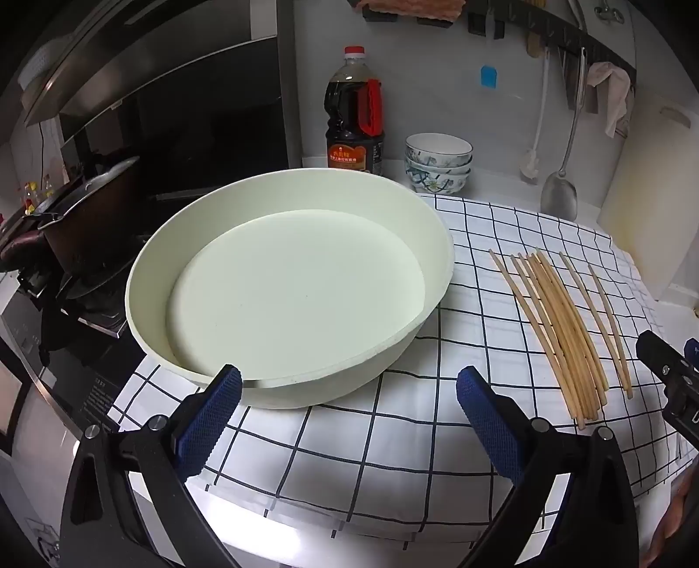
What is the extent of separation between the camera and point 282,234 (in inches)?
12.06

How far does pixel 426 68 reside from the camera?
0.342 metres

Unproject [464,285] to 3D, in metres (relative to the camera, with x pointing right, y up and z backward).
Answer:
(0.127, 0.008, -0.279)

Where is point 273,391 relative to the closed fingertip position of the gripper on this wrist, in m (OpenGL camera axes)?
(-0.038, -0.014, 0.007)

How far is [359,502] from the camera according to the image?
13.2 cm

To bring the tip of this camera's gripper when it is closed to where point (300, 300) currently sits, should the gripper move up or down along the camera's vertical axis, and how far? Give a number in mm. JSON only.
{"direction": "up", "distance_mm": 28}

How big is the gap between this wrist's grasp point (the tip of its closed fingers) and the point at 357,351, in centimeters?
6.7

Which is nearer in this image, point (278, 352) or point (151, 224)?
point (278, 352)

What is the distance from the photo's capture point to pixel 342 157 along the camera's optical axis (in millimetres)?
395

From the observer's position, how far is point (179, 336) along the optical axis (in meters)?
0.202

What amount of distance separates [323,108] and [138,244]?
405 mm

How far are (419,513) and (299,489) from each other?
0.079 m

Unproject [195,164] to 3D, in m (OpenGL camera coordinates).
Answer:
(-0.329, 0.271, -0.455)

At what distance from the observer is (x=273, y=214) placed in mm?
340

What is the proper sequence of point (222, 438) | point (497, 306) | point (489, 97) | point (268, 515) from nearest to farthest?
1. point (268, 515)
2. point (222, 438)
3. point (497, 306)
4. point (489, 97)

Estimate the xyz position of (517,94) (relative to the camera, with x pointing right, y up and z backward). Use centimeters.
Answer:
(31.7, 37.3, -32.5)

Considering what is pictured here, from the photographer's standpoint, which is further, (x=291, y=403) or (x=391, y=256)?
(x=391, y=256)

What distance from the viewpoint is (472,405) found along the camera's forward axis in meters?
0.088

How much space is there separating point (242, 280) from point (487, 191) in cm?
49.3

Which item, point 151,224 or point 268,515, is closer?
point 268,515

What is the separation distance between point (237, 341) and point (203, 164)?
1.481 ft

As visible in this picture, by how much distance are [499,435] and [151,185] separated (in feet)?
2.500

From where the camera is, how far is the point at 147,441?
51 mm

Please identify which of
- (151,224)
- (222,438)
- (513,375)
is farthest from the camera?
(151,224)

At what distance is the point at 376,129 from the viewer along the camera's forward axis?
36.8 centimetres

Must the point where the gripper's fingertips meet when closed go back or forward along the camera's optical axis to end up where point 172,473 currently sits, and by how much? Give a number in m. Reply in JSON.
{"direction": "back", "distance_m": 0.087}

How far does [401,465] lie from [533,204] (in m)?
0.562
